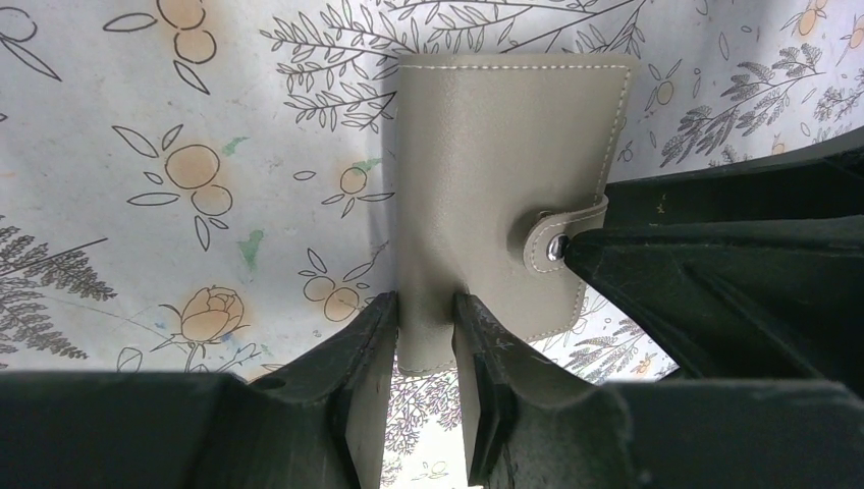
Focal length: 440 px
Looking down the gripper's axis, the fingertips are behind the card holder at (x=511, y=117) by 2.9 centimetres.
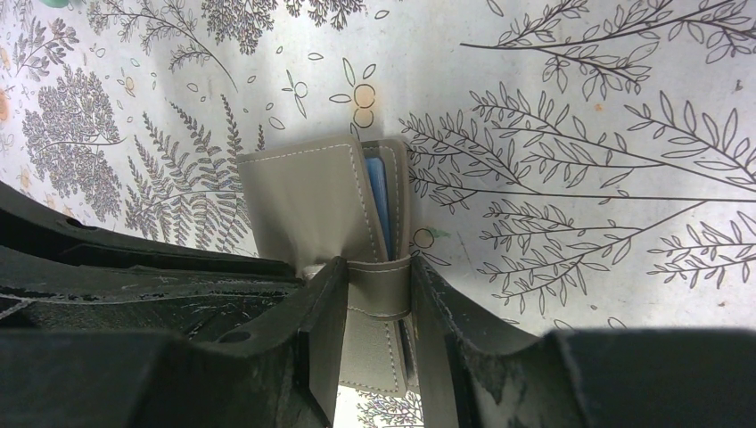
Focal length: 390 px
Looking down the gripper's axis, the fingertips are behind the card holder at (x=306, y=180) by 2.3 centimetres.
